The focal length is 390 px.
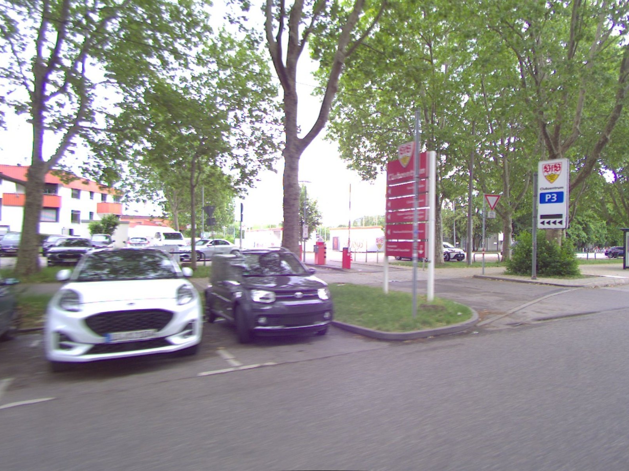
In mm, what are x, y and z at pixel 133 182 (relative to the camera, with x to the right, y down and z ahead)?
(-16595, -4688, 36139)

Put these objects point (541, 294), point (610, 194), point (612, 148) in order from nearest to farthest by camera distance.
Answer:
point (541, 294), point (612, 148), point (610, 194)

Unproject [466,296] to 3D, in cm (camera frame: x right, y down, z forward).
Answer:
(436, 167, 1092)

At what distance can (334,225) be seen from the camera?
212 ft

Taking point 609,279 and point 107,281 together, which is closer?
point 107,281

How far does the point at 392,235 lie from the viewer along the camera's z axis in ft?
34.8

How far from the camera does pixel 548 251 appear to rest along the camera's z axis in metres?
17.5

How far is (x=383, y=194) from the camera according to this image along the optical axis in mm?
11083

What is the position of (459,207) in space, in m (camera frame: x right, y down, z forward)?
(20.49, -3.77, 54.06)

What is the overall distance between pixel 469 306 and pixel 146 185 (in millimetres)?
38267

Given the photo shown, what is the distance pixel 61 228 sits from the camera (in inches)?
1508

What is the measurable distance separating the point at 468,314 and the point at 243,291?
4.52m

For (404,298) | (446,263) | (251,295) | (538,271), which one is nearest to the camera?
(251,295)

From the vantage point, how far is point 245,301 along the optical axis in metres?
6.16

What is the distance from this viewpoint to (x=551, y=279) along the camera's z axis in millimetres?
14795

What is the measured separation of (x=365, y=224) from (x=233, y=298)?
51320mm

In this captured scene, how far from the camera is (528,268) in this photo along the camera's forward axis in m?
17.8

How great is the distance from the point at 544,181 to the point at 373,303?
439 inches

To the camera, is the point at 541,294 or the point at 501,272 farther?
the point at 501,272

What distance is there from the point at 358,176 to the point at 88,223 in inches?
982

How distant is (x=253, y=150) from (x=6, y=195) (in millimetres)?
33223

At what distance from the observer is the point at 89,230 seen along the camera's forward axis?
39074 mm
